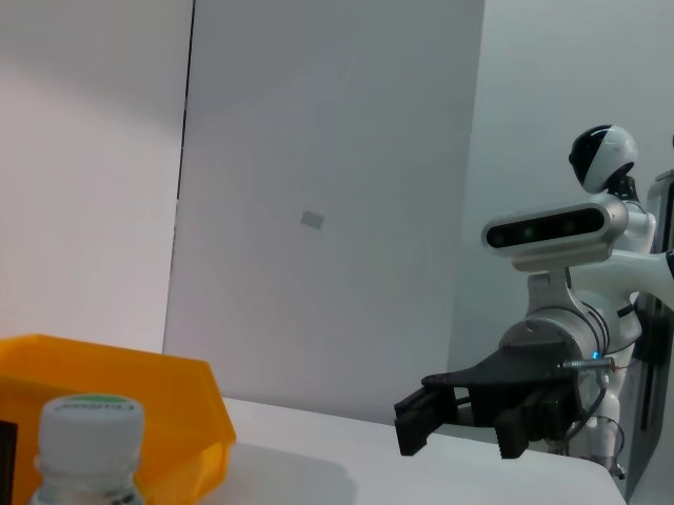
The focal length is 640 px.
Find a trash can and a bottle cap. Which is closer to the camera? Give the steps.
Trash can: pixel (181, 404), depth ≈ 54.9 cm
Bottle cap: pixel (90, 427), depth ≈ 19.8 cm
Comparison: 19.8 < 54.9
Closer: bottle cap
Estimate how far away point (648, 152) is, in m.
2.397
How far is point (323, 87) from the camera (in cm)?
86.2
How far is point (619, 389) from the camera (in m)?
1.765
